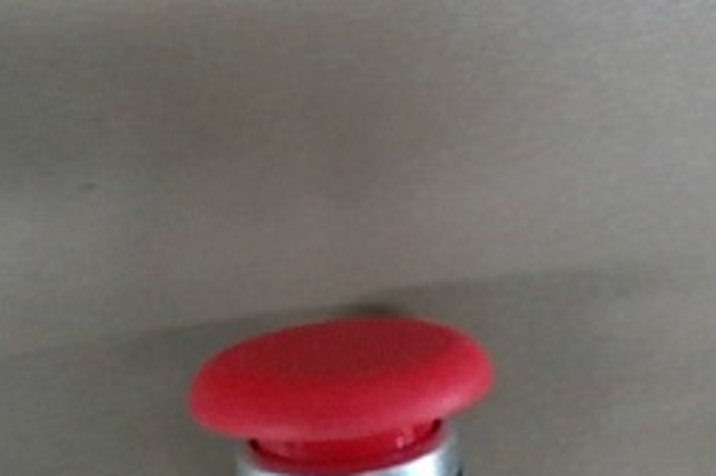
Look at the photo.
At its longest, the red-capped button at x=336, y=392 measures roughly 37 mm.
